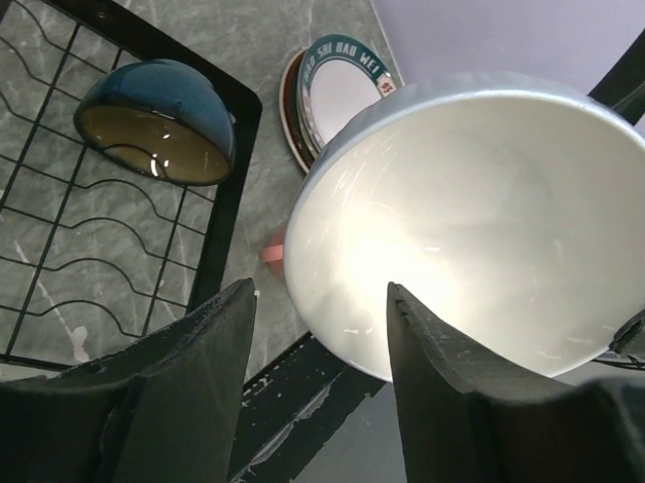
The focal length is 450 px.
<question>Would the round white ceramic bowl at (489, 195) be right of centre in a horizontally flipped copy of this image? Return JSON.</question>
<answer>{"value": "no"}</answer>
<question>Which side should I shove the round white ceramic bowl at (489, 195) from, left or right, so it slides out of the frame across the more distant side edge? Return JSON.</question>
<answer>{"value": "right"}</answer>
